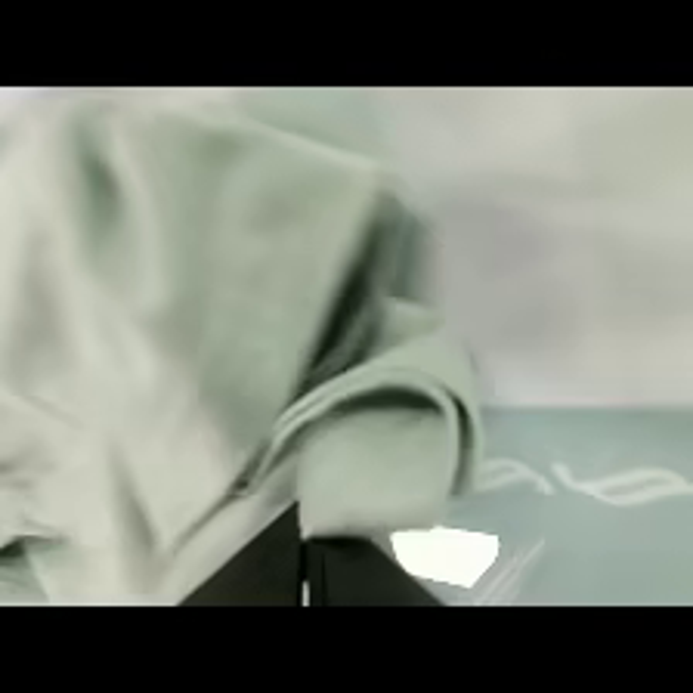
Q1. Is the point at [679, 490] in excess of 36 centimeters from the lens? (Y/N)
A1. N

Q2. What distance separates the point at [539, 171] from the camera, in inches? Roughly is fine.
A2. about 6 inches

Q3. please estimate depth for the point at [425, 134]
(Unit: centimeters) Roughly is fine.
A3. about 16 centimeters

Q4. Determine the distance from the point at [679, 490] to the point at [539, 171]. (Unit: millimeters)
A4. about 77 millimeters

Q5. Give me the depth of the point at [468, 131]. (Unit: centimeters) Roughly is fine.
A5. about 15 centimeters

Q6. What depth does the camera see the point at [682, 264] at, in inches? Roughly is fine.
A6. about 5 inches

